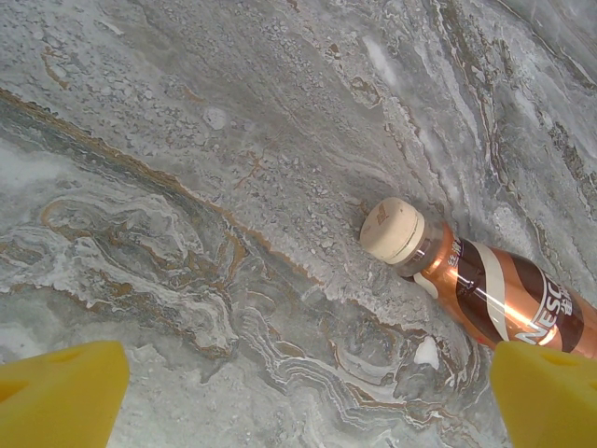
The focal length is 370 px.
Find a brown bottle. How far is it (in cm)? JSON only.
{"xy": [505, 299], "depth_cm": 18.3}
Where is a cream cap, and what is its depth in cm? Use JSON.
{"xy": [393, 229], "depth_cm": 17.5}
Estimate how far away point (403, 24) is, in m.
0.235
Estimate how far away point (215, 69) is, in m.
0.170
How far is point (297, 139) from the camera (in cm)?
18.8
